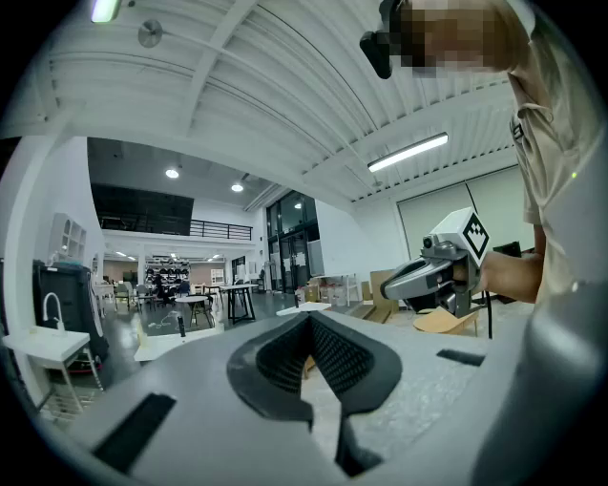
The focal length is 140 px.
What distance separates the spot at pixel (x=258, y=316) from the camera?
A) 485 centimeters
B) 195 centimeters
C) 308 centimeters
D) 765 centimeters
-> C) 308 centimeters
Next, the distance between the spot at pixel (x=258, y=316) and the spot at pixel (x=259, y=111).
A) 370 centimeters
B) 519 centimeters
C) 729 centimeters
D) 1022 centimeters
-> A) 370 centimeters
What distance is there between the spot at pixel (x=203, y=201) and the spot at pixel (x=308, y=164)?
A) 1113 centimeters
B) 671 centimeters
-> B) 671 centimeters
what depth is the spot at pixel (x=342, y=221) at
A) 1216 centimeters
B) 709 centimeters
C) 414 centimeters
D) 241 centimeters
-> C) 414 centimeters
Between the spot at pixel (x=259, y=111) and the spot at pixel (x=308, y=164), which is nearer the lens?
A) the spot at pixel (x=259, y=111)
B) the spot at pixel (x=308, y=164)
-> A) the spot at pixel (x=259, y=111)
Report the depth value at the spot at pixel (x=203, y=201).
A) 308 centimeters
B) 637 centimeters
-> B) 637 centimeters
